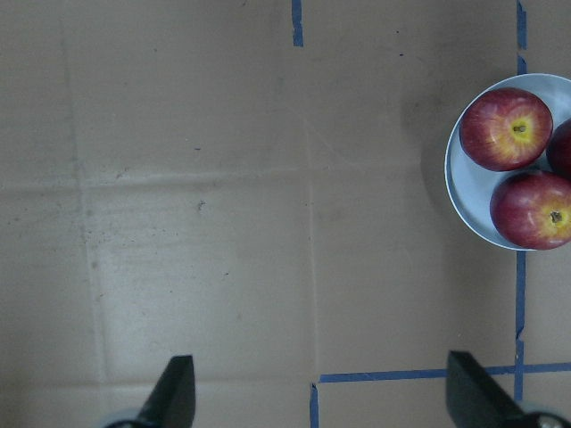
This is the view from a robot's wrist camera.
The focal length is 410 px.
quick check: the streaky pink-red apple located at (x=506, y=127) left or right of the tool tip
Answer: right
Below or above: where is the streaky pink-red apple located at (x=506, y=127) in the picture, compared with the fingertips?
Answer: above
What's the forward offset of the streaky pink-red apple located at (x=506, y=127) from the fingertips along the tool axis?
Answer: about 22.7 centimeters
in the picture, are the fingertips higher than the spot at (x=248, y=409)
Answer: yes
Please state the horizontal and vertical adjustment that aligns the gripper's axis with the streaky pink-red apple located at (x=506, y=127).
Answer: 18.3 centimeters to the right and 11.5 centimeters up
